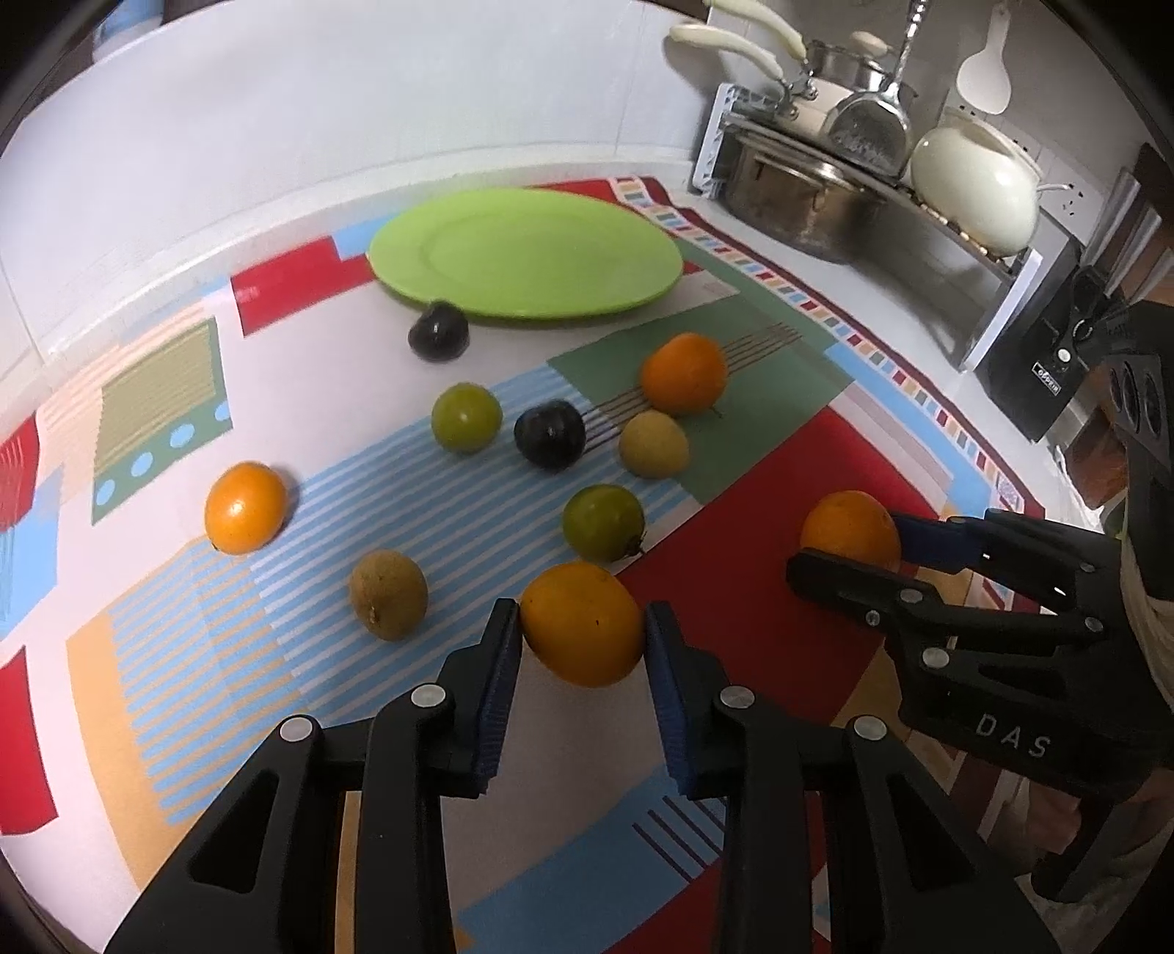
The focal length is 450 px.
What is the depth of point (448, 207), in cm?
29.7
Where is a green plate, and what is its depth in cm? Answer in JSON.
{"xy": [499, 253], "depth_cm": 27.8}
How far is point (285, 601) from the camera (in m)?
0.133
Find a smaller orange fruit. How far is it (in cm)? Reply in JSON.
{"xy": [850, 525], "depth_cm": 13.4}
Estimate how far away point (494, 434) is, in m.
0.177
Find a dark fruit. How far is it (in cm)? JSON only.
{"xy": [548, 432], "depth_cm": 16.9}
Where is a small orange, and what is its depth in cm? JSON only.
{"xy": [246, 501], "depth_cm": 12.7}
